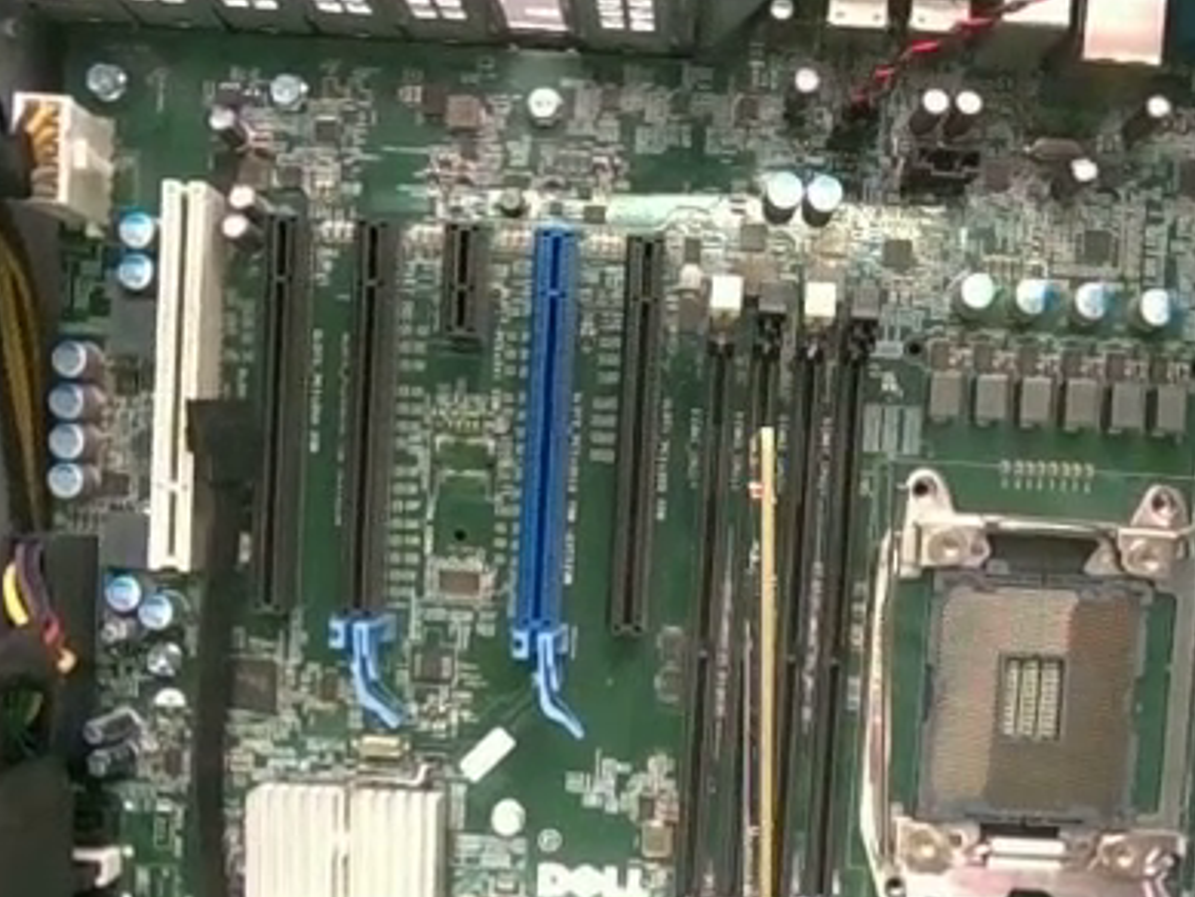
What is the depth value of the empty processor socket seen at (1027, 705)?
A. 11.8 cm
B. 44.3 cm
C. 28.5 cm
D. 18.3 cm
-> C
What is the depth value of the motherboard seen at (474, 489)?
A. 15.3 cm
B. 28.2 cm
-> B
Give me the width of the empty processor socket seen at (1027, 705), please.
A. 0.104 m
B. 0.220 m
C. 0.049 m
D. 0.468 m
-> C
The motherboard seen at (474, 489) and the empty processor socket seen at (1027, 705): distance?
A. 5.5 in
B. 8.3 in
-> A
